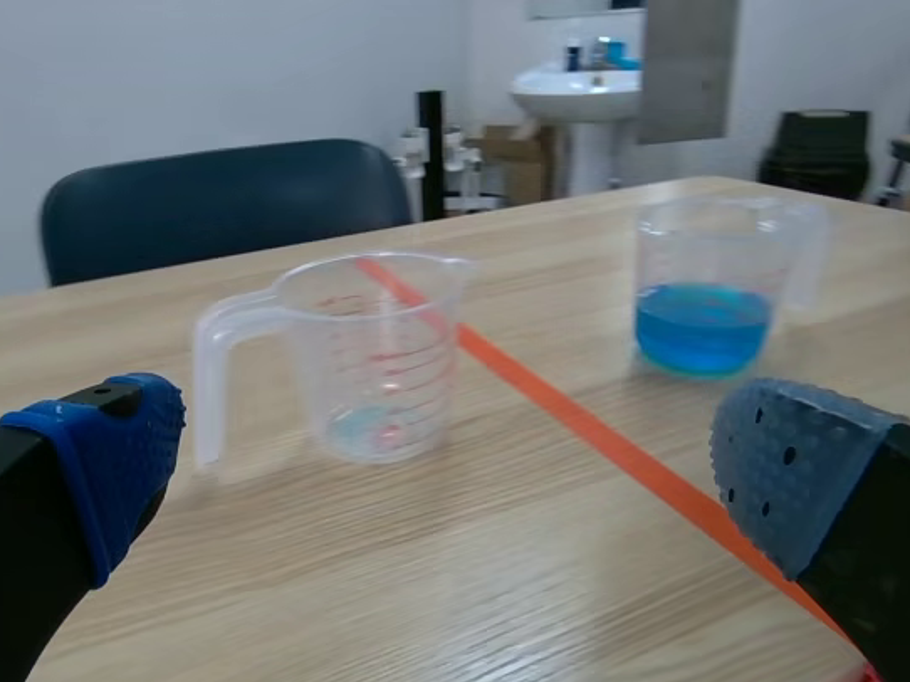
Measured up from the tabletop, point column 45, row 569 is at 5.3 inches.
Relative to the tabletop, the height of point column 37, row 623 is 5.1 inches.
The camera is 7.5 inches above the tabletop.
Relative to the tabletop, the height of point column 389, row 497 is 0.0 inches.
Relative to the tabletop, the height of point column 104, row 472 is 5.5 inches.
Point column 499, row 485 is 0.0 inches above the tabletop.
